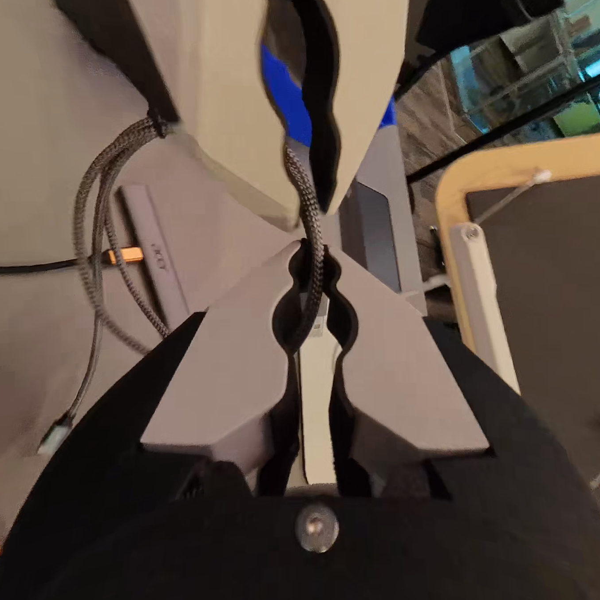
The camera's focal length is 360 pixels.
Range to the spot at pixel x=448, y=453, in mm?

That's 64 mm.

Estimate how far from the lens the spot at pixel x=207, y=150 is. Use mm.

89 mm.

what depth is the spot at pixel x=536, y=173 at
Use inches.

10.9 in, roughly.

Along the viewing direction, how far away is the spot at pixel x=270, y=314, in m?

I'd estimate 0.097 m.

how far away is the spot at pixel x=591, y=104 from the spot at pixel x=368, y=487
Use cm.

About 644.6 cm, straight-line.

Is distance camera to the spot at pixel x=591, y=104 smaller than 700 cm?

Yes

